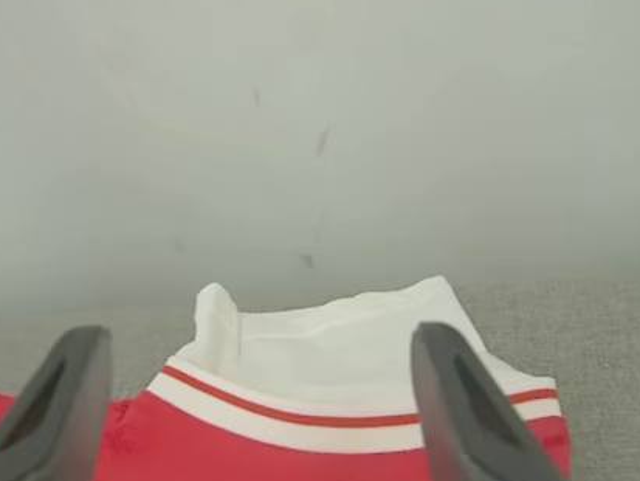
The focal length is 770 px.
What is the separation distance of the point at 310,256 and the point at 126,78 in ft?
0.553

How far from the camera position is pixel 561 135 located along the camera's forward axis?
444 millimetres

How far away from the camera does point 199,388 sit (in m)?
0.286

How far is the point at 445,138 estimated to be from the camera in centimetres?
45.4

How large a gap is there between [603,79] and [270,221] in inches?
8.59

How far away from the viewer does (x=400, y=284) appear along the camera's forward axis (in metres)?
0.529

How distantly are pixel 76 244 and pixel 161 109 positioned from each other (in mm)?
137

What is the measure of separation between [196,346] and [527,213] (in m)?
0.256

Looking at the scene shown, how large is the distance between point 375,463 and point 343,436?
0.052 ft

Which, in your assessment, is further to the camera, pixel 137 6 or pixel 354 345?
pixel 137 6

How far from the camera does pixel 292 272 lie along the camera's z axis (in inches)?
21.02

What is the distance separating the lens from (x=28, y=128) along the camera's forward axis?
1.585ft

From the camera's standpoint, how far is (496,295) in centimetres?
34.2

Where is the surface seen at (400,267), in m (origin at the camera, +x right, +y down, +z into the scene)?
(0.054, 0.019, 0.519)

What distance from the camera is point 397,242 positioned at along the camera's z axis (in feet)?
1.662

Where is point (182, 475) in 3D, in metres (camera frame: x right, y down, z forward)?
(-0.049, 0.083, 0.266)

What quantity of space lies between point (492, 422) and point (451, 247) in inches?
16.44

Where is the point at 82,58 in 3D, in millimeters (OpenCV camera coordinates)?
(-141, -108, 448)

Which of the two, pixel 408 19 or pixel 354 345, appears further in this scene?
pixel 408 19

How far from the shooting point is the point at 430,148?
1.507 ft
